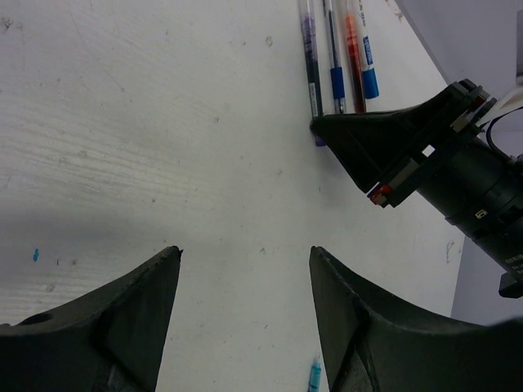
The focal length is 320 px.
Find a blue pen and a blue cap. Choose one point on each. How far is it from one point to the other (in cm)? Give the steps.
Blue pen: at (337, 73), depth ≈ 30.5 cm
Blue cap: at (371, 90), depth ≈ 34.3 cm
Difference in the image plane ≈ 4.6 cm
Depth difference = 34.3 - 30.5 = 3.8 cm
Total distance = √(difference in the image plane² + depth difference²) = √(4.6² + 3.8²) = 6.0 cm
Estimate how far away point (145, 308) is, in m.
0.098
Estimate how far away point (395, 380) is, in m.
0.060
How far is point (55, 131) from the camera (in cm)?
16.1
